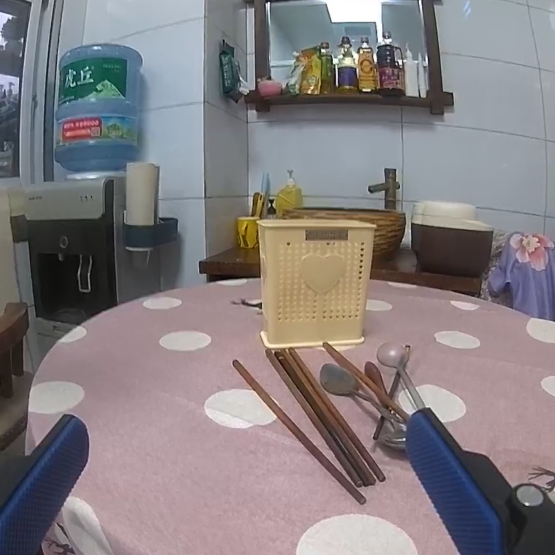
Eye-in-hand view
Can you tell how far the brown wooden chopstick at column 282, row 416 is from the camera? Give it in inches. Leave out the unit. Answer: 13.4
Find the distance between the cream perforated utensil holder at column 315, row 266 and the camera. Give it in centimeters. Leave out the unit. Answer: 47.0
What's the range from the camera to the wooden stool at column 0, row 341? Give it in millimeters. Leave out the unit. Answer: 503
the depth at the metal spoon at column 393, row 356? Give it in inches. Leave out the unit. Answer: 16.2
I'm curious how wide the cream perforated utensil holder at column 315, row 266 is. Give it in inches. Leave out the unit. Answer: 5.4
